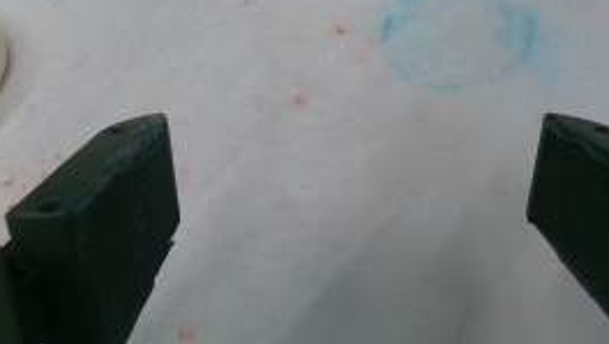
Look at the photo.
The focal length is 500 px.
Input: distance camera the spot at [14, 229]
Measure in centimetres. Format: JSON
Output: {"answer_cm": 7.0}
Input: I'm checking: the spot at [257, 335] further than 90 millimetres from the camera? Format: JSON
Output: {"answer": true}
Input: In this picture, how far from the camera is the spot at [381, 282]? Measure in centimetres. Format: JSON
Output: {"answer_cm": 12.0}
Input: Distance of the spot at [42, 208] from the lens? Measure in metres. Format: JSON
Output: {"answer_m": 0.072}
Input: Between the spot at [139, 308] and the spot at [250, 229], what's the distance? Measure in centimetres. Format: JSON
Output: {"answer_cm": 5.2}
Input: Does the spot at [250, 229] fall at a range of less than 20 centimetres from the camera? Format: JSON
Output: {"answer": true}
